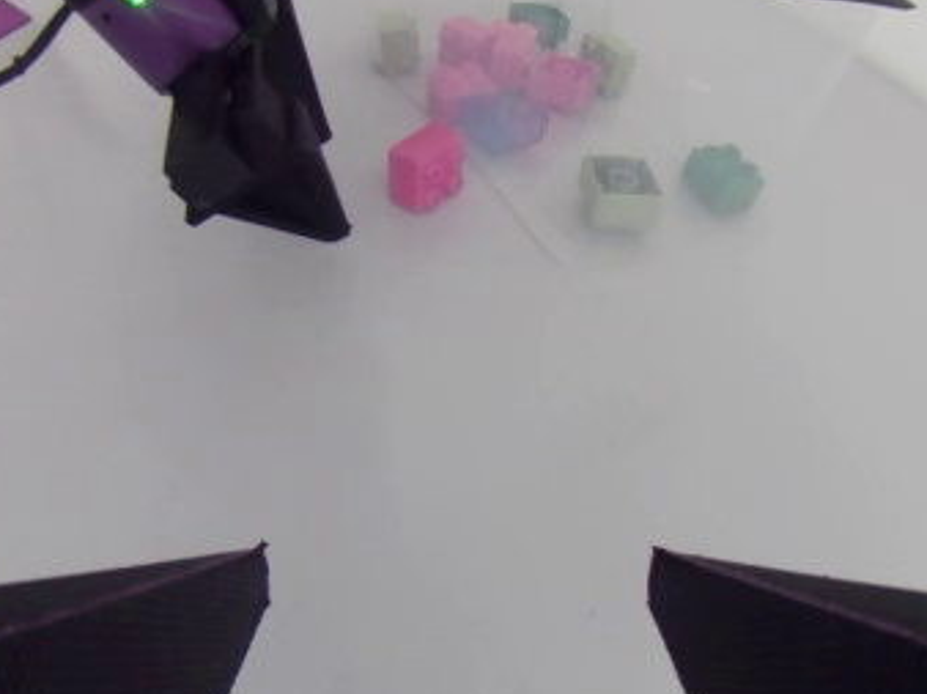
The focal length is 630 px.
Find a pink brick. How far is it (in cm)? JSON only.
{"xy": [426, 157], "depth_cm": 25.9}
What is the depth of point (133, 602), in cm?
6.1
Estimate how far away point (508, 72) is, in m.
0.322
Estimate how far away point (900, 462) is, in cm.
23.0
